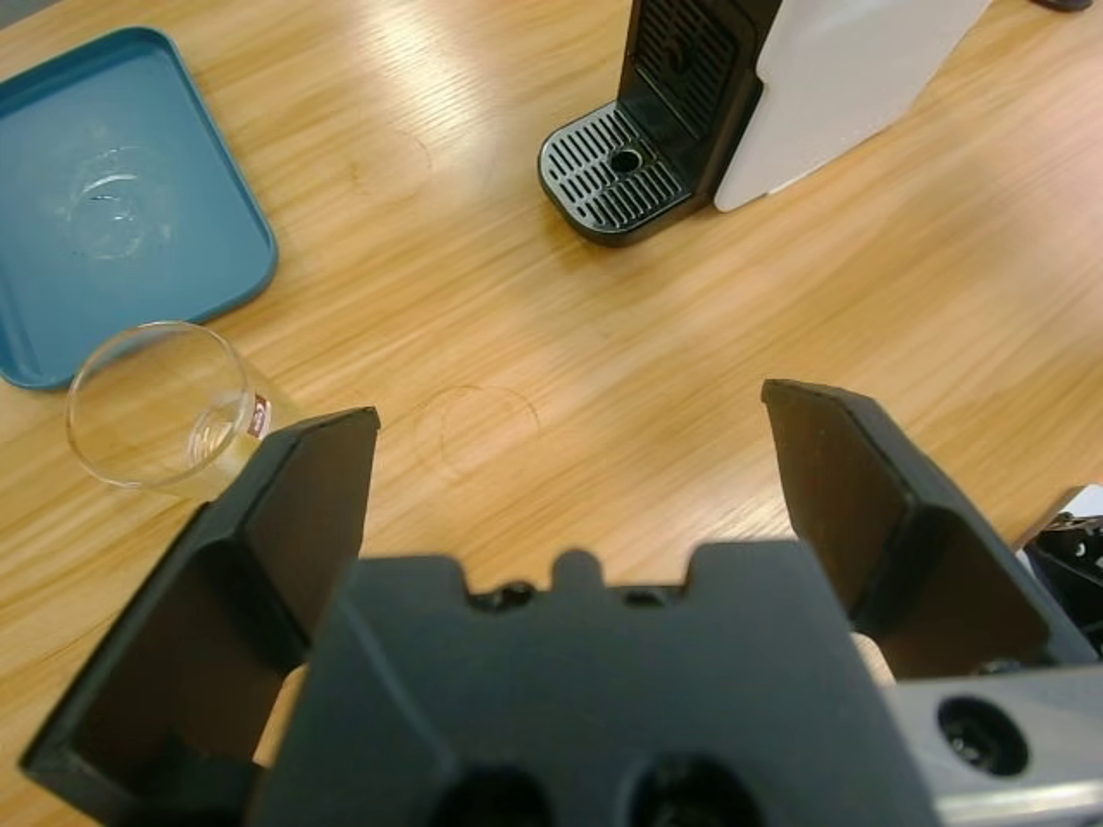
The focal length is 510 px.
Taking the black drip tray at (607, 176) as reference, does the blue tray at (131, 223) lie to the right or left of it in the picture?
left
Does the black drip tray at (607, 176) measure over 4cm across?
yes
